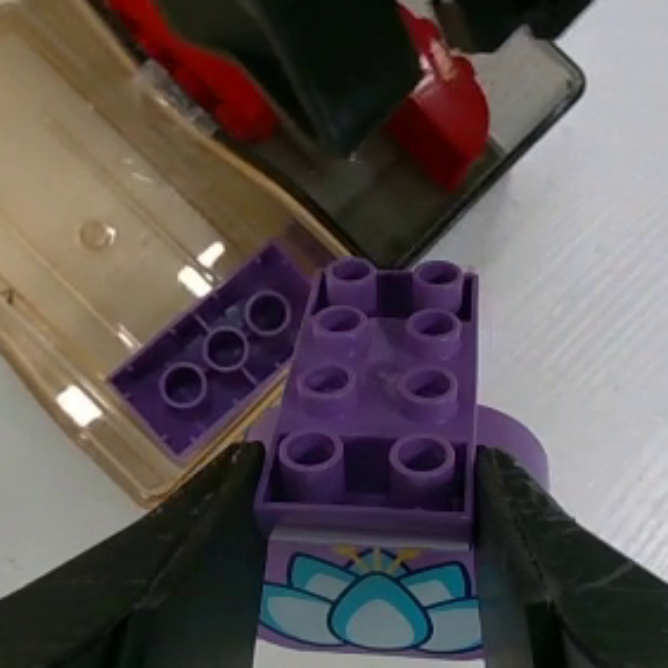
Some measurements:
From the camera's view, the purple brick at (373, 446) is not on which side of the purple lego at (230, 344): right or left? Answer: Left
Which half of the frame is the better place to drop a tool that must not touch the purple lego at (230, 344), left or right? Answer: Right
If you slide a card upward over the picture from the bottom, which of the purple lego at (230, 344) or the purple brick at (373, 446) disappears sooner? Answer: The purple brick
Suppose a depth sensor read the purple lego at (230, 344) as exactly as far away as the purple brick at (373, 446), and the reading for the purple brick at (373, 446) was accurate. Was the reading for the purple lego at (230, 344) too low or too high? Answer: Too low
